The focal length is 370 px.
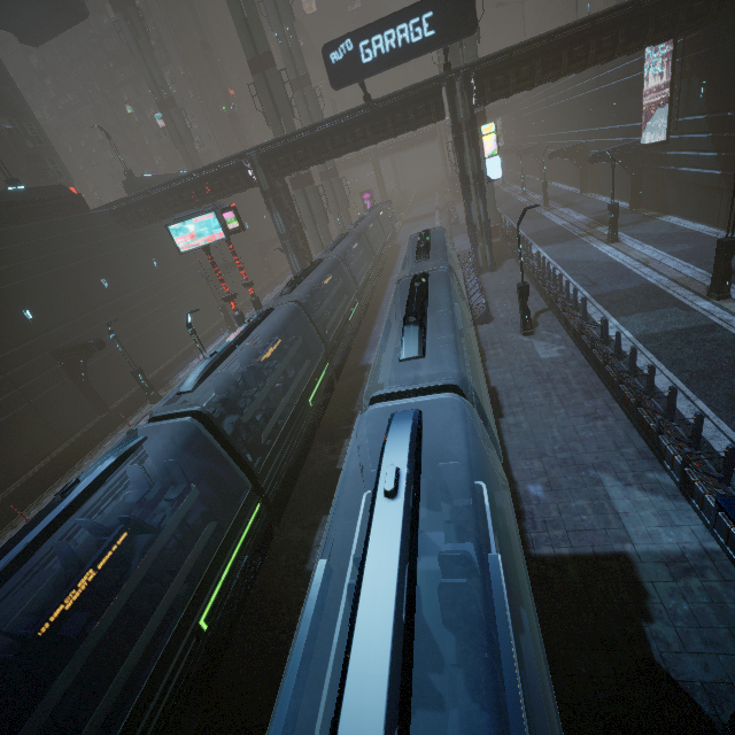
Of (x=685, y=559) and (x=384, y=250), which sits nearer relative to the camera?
(x=685, y=559)

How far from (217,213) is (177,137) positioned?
115ft

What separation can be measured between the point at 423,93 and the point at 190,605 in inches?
1019

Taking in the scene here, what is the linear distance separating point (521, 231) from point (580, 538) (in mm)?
31305

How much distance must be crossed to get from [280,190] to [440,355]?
2443 centimetres

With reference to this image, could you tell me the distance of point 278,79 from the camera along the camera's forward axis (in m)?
30.7

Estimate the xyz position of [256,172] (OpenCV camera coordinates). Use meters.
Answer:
(-7.68, -13.48, 25.45)

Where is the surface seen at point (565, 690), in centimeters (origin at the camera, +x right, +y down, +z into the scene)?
(351, 573, 652)

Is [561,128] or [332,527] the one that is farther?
[561,128]

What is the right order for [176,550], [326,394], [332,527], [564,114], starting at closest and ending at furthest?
[176,550], [332,527], [326,394], [564,114]

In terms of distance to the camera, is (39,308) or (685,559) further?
(39,308)

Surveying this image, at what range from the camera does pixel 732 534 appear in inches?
287

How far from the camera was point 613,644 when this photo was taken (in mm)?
6863

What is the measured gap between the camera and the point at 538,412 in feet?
41.8

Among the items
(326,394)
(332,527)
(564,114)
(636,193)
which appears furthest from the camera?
(564,114)

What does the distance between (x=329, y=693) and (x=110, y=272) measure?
31.8 meters

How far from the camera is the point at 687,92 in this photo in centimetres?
2223

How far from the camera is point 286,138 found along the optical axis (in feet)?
80.6

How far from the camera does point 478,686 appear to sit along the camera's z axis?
14.1ft

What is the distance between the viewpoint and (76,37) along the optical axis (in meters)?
54.8

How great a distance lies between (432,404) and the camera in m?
6.98

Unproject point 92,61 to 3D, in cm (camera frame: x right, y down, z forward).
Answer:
(-4266, -4747, 5700)

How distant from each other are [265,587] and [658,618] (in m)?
9.82
